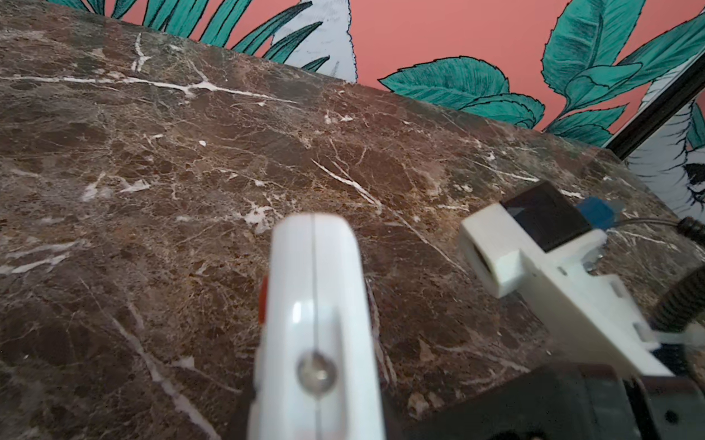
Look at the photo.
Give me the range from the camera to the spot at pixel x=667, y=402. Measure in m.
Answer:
0.114
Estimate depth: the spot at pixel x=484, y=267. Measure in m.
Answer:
0.178
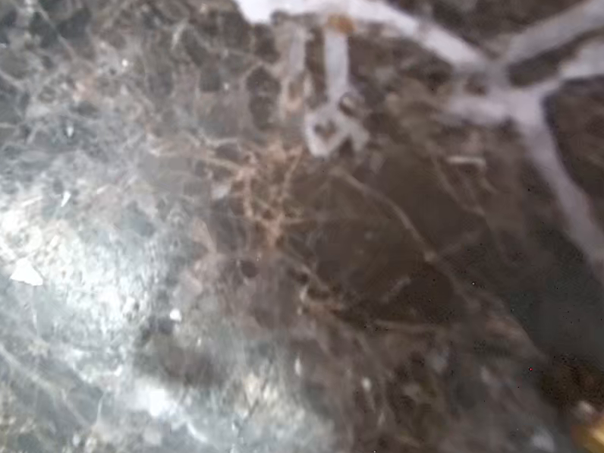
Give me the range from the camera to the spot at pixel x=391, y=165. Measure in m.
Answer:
0.100
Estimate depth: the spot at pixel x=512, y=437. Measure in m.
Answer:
0.110
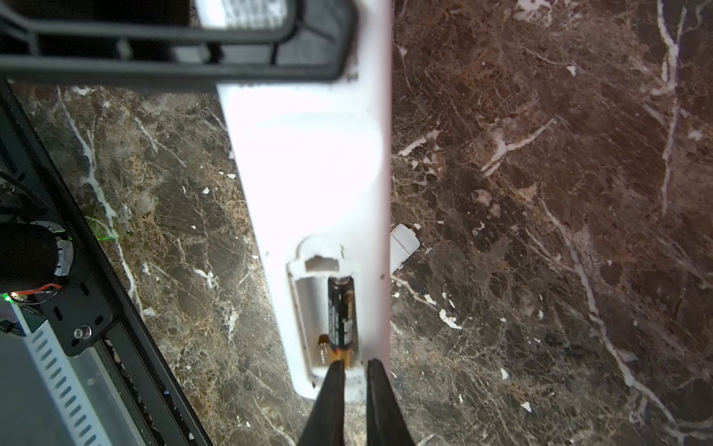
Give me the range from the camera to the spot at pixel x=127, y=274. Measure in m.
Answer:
0.264
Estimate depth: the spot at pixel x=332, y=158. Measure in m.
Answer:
0.073
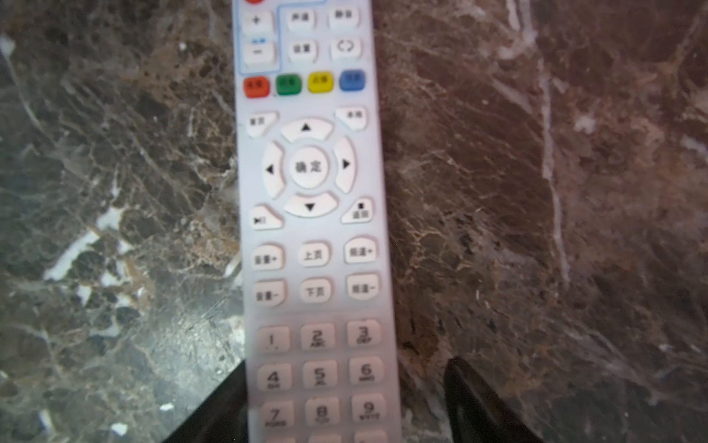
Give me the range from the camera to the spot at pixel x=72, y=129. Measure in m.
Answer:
0.100
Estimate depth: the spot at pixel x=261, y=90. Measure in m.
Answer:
0.080
